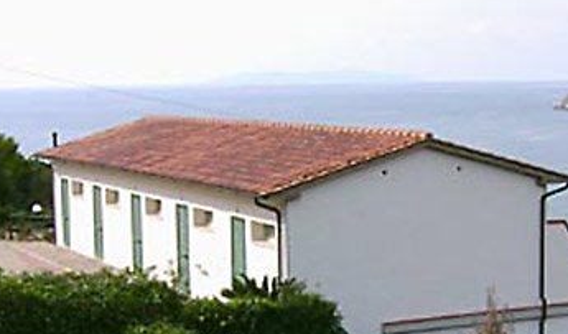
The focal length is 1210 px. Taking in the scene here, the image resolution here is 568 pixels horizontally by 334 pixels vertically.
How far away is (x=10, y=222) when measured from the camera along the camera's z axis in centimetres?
4104

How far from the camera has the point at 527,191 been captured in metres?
23.4

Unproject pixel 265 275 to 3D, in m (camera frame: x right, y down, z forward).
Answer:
(-0.32, 1.96, 21.66)

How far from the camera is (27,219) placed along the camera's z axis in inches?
1591

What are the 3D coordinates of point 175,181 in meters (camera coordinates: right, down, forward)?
(-2.26, 0.32, 25.43)

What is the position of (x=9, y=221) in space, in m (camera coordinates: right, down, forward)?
(-9.44, 1.90, 42.13)

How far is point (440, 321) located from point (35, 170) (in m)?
34.1

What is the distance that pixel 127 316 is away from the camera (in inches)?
650

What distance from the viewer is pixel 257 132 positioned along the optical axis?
1095 inches

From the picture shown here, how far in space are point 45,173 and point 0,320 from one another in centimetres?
3833

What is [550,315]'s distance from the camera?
77.6 ft

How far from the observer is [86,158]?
3053cm

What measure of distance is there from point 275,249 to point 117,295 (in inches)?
222

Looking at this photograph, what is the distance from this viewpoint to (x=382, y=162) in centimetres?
2212

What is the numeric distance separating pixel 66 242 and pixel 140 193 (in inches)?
247

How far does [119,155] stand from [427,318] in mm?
10386

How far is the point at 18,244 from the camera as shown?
36000mm

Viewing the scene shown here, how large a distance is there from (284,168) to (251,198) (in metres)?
1.15
